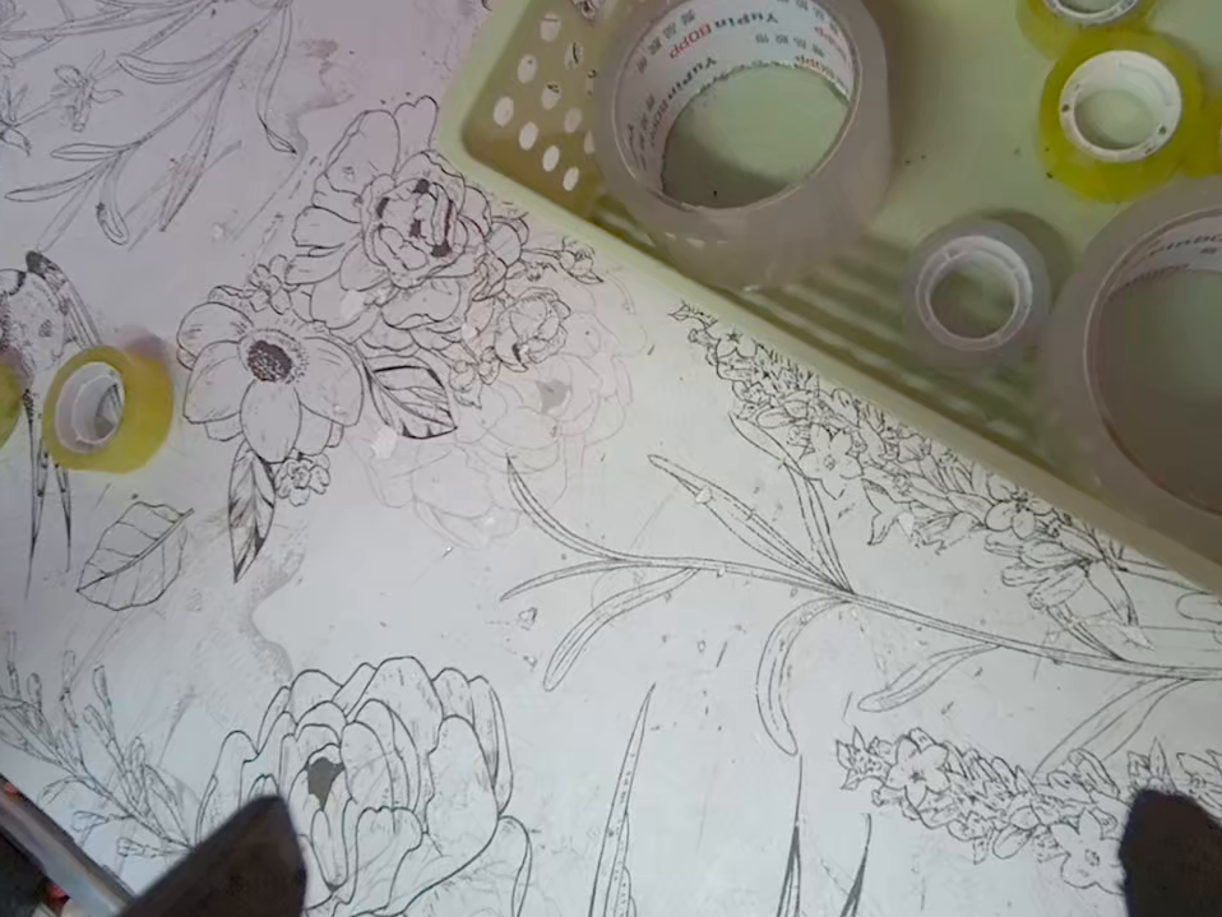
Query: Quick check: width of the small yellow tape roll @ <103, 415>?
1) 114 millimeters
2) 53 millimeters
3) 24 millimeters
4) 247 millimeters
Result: 2) 53 millimeters
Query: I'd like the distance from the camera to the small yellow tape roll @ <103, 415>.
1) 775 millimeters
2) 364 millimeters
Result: 2) 364 millimeters
